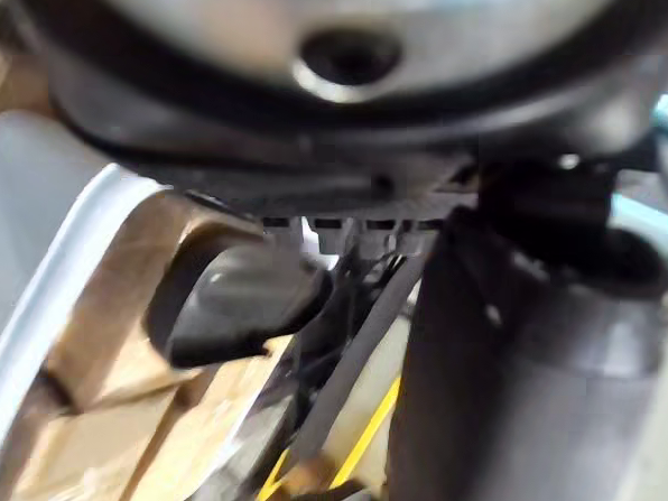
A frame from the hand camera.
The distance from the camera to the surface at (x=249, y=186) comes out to 70 mm.
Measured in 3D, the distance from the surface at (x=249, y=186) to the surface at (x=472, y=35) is 46 mm.
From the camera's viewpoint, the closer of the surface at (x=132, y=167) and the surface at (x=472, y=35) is the surface at (x=472, y=35).
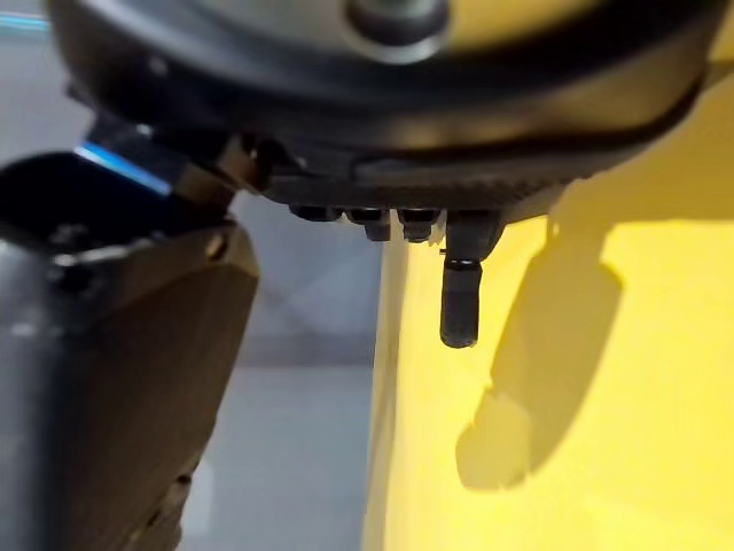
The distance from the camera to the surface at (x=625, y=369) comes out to 89 mm.
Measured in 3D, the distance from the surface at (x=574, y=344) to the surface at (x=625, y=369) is 19 mm.
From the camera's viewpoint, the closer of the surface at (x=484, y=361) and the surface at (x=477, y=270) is the surface at (x=477, y=270).
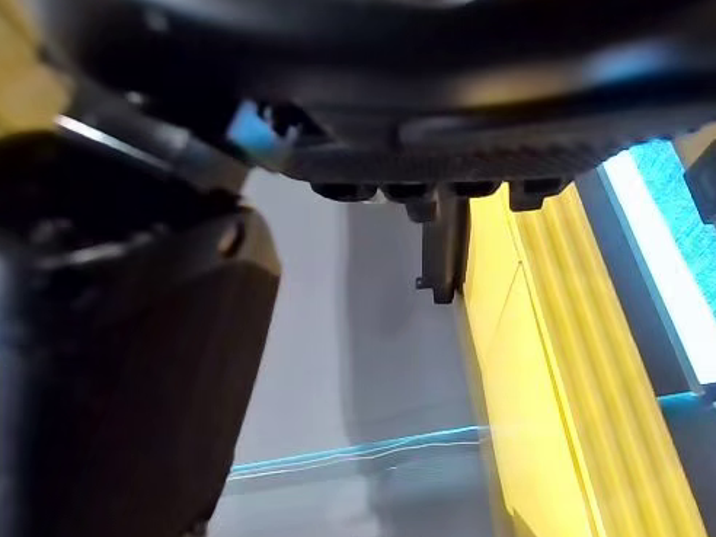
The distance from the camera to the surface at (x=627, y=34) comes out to 44 mm.
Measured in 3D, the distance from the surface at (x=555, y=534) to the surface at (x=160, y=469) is 257 mm.
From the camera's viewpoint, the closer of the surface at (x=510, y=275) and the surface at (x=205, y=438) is the surface at (x=205, y=438).
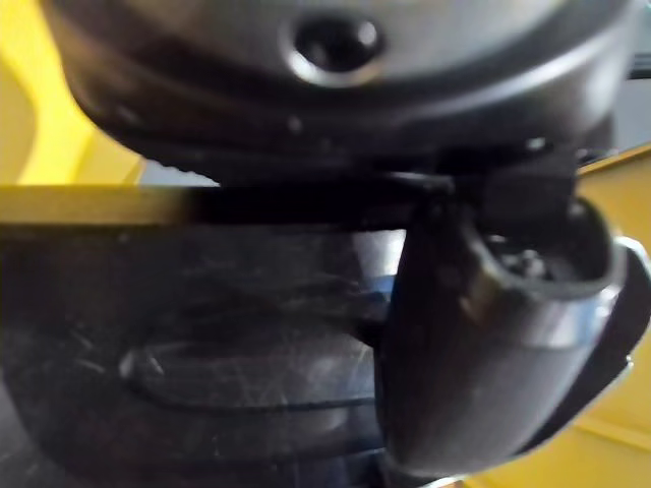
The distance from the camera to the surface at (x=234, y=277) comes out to 84 mm.
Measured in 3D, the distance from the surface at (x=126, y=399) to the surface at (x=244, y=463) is 49 mm.
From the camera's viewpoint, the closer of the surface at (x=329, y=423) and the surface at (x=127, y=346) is the surface at (x=127, y=346).
